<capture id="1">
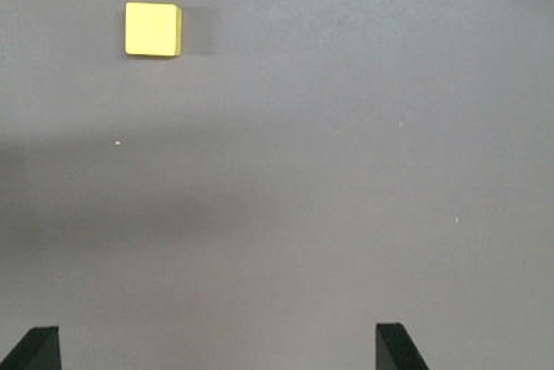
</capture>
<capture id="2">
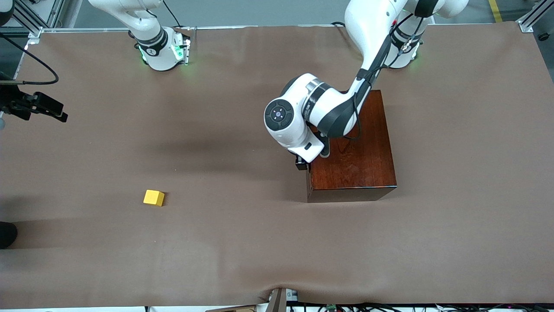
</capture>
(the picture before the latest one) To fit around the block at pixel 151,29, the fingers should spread 5.8 cm.
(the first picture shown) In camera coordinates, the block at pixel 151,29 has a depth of 52.2 cm.
